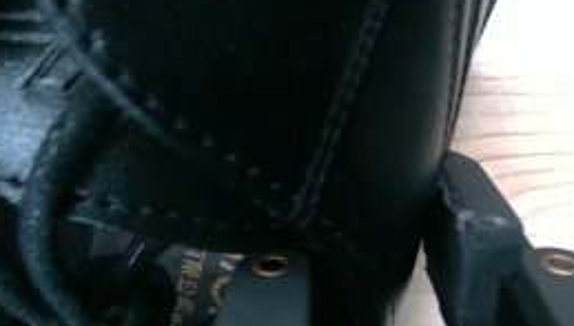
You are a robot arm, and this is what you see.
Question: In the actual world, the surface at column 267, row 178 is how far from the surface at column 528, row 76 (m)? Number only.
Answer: 0.083

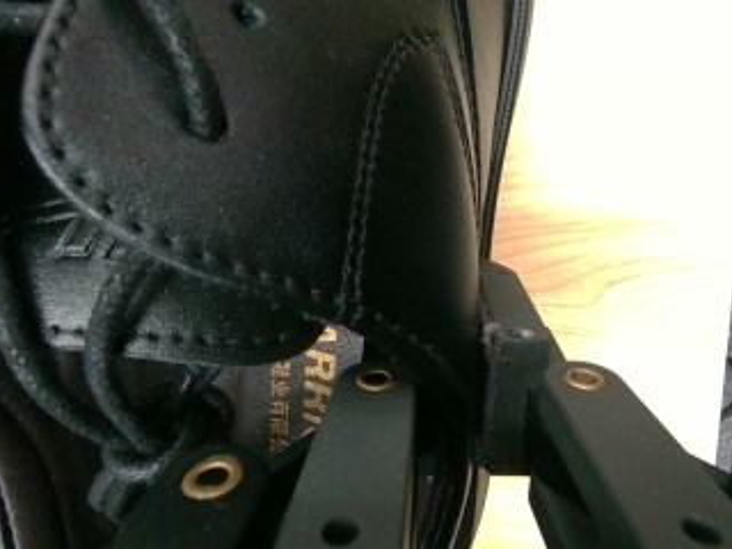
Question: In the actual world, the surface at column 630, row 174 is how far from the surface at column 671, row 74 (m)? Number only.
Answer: 0.038

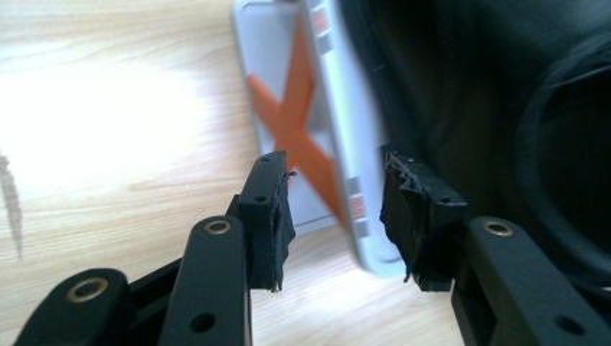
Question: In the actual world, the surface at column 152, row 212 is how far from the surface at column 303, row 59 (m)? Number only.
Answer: 0.208

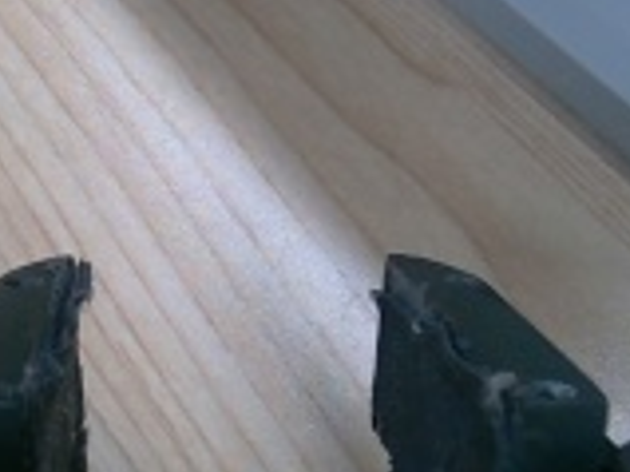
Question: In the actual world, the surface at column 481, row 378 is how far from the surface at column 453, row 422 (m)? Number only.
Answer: 0.008

